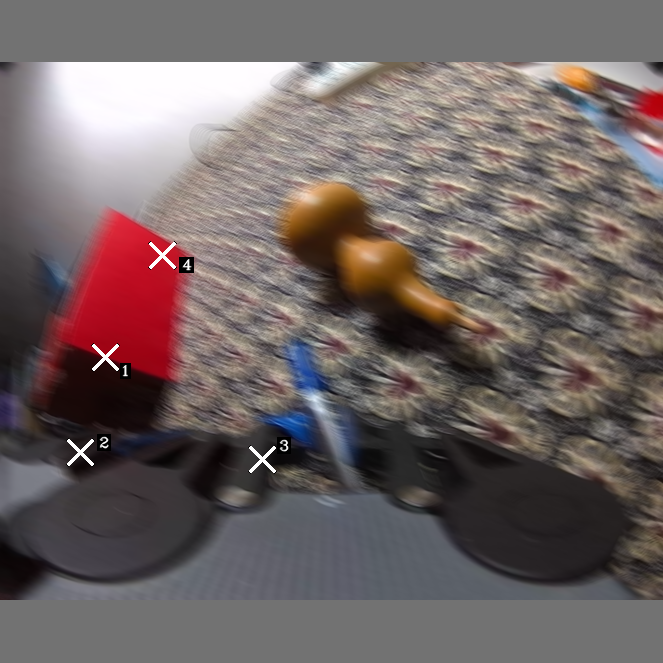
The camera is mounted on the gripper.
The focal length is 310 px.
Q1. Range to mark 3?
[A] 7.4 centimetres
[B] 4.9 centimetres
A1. [A] 7.4 centimetres

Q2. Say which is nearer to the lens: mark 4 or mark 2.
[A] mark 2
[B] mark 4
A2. [A] mark 2

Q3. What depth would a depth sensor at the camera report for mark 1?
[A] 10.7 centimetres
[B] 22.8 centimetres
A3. [B] 22.8 centimetres

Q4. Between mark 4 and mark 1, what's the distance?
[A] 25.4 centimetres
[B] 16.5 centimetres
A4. [B] 16.5 centimetres

